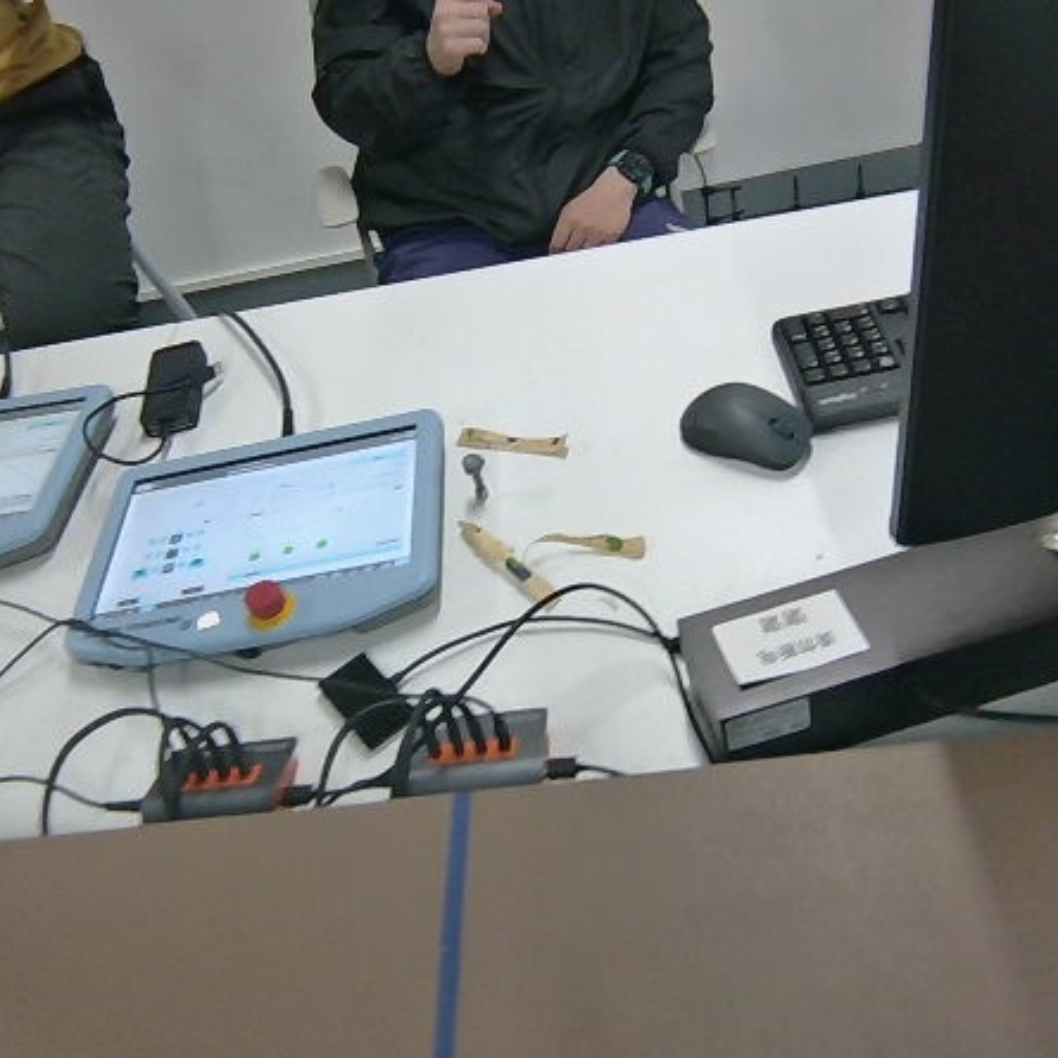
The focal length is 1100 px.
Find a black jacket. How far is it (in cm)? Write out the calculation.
Pixel: (593, 67)
Endpoints: (317, 84), (712, 84)
Size in the image = 712 - 317 = 395 px
Real size ≈ 55.5 cm
Depth = focal length × real size / size in the image = 1100 × 55.5 / 395 = 154.6 cm
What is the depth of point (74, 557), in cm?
95.4
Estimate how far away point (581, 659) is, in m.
0.760
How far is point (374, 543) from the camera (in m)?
0.842
